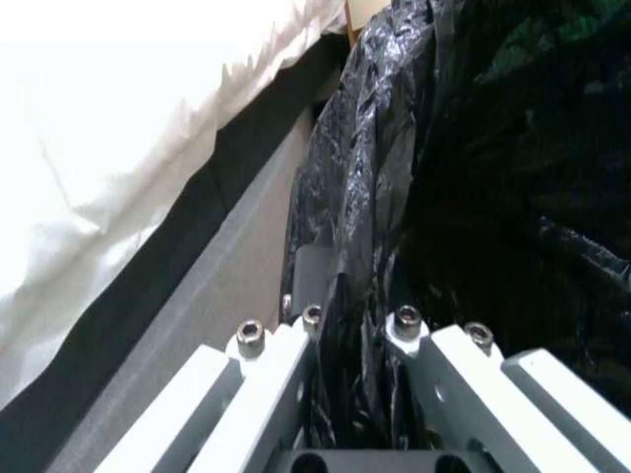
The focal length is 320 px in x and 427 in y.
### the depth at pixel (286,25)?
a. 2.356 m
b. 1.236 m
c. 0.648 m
c.

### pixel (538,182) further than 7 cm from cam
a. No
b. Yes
b.

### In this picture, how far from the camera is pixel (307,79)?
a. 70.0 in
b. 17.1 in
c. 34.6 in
c.

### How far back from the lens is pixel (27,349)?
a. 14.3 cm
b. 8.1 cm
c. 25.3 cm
c.

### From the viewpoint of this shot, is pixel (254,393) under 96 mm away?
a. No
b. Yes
b.

